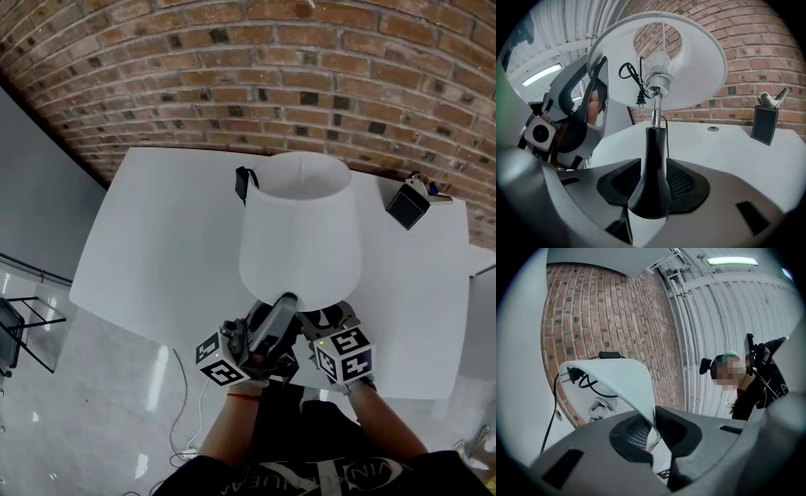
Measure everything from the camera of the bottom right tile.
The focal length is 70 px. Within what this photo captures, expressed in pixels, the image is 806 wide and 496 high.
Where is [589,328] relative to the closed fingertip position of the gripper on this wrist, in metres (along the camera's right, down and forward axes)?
(-0.396, -0.317, 0.222)

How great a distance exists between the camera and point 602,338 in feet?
1.330

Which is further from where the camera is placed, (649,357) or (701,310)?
(701,310)

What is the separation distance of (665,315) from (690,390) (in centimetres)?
168.1

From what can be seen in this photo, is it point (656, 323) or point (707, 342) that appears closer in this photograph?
point (656, 323)

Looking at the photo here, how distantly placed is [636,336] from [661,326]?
511 mm

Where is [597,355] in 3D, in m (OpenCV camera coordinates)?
(-0.336, -0.092, 0.388)

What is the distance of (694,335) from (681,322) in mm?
364

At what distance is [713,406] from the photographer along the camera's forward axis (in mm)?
1640

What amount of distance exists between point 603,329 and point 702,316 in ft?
6.287

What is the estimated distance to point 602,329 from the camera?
401mm

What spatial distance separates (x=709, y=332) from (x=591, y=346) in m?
2.002

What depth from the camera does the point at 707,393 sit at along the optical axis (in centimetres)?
168.4

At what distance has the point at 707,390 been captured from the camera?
1.660 m

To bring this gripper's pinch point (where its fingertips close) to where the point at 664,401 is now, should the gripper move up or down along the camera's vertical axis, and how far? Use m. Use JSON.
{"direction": "down", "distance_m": 0.392}

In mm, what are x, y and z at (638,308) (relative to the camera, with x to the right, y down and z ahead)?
(-138, -651, 627)

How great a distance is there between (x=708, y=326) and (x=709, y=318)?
0.195m

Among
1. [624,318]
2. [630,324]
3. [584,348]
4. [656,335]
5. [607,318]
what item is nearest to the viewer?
[584,348]

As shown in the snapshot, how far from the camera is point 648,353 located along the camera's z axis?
73.8cm

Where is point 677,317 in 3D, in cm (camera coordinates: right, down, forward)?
(53.6, -111.4, 128.7)

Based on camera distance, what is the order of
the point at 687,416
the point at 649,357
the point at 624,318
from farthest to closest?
the point at 649,357 → the point at 624,318 → the point at 687,416

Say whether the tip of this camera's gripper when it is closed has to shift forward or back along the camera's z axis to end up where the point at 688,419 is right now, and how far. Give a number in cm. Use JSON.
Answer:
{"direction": "back", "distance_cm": 4.5}

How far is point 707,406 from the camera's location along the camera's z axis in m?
1.758

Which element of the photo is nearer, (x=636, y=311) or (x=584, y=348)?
(x=584, y=348)

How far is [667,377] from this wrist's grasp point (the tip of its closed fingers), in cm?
97.3

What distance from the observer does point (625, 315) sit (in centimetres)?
52.3

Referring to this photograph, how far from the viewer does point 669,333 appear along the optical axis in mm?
1121
